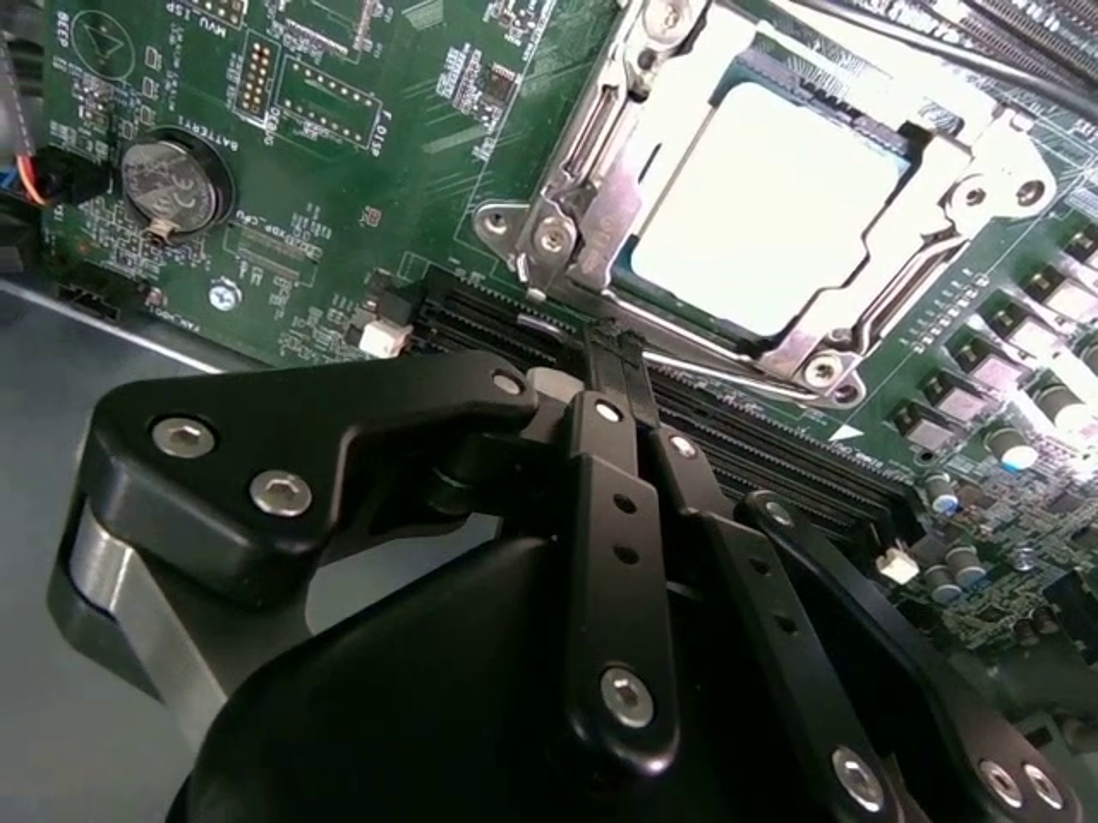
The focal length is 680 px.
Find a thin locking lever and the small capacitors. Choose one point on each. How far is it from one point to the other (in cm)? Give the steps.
Thin locking lever: at (728, 374), depth ≈ 16.2 cm
Small capacitors: at (1004, 450), depth ≈ 16.4 cm
Offset across the image ≈ 7.1 cm
Depth offset = 16.4 − 16.2 = 0.2 cm
Total distance = √(offset across the image² + depth offset²) = √(7.1² + 0.2²) = 7.1 cm
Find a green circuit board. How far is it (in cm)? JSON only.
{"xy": [343, 206], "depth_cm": 14.9}
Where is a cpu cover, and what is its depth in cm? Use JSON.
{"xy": [599, 136], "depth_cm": 13.0}
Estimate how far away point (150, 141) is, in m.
0.139
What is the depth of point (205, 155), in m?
0.142
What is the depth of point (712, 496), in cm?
11.4
